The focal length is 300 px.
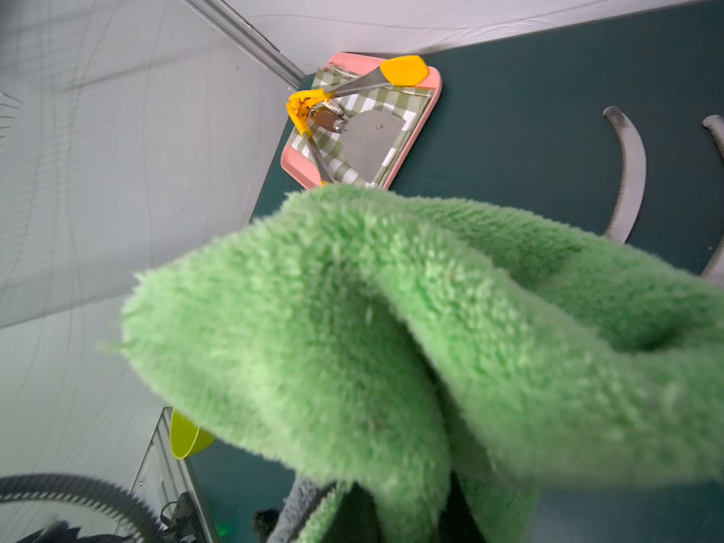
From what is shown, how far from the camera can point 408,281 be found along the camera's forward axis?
54 millimetres

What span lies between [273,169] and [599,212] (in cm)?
59.4

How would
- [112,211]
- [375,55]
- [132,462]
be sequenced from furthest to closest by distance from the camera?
[132,462]
[112,211]
[375,55]

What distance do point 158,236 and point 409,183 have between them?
1.654ft

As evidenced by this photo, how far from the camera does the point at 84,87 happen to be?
504 millimetres

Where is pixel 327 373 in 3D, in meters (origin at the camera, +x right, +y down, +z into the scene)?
(-0.006, 0.017, 0.055)

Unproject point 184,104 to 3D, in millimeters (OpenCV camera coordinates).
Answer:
(-318, -283, 586)

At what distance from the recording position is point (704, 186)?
7.54 inches

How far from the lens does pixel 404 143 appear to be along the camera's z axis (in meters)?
0.387

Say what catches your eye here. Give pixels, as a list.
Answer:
- rag [423,328]

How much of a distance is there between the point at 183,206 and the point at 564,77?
2.133 ft

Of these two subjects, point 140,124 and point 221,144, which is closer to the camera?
point 140,124

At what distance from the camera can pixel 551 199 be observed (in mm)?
261

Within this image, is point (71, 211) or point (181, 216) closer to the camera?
point (71, 211)

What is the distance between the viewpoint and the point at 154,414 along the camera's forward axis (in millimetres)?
707

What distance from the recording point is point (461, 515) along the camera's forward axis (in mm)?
59

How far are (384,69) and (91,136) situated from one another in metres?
0.474

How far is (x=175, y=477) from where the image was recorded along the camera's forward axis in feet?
2.001
